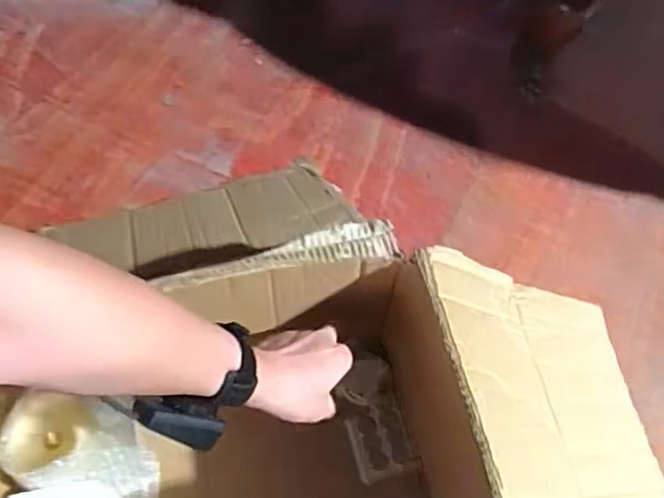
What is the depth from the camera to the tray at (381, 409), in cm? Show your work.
Edges: (355, 350), (395, 476)
Real span across the line of sight ≈ 15.0 cm
Span in pixels = √((395 - 355)² + (476 - 350)²) = 132 px
Focal length ≈ 630 px
Distance from the camera = focal length × real span / span in pixels = 630 × 15.0 / 132 = 71.6 cm
